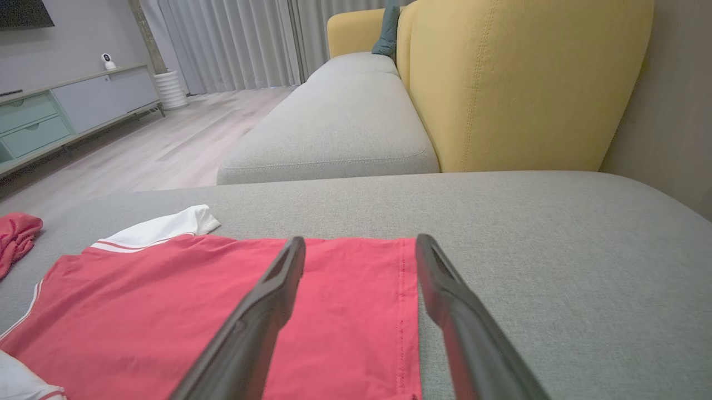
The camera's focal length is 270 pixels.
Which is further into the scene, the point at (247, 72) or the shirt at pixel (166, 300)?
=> The point at (247, 72)
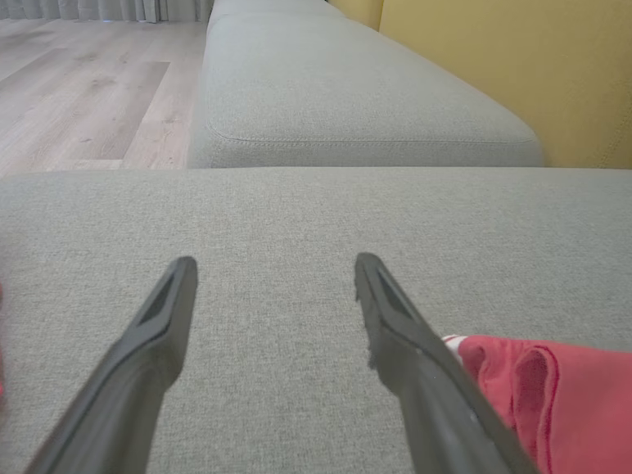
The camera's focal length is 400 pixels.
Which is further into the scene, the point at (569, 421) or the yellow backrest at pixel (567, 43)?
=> The yellow backrest at pixel (567, 43)
